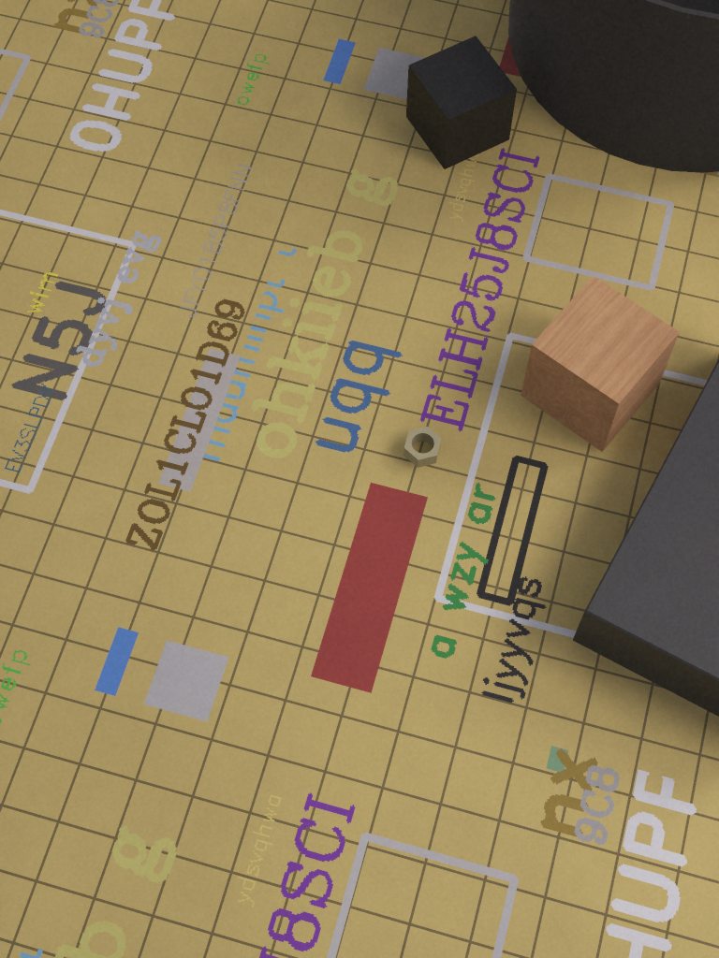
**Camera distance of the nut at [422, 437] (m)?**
I'd estimate 0.691 m.

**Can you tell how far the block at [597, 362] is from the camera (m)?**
0.657 m or so.

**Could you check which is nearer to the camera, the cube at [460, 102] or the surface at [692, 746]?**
the surface at [692, 746]

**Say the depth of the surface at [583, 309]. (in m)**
0.670 m.

